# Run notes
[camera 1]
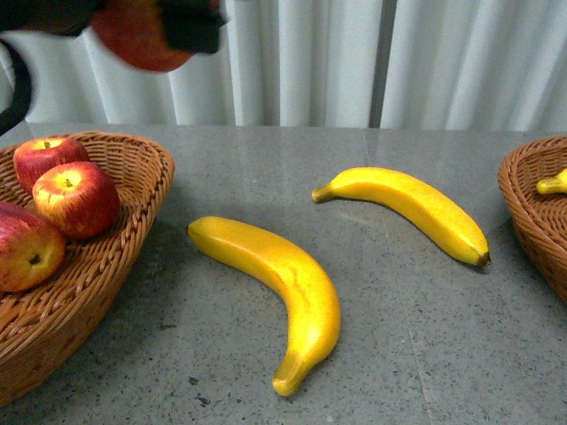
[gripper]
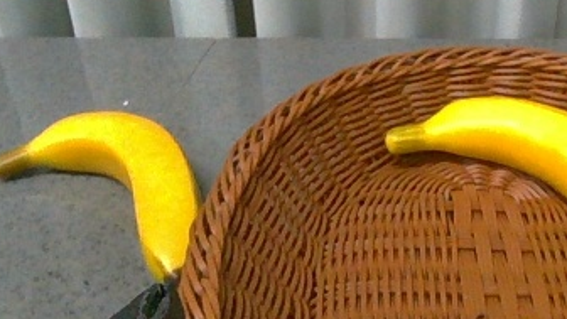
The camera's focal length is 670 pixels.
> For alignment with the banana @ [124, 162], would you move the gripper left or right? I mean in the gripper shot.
left
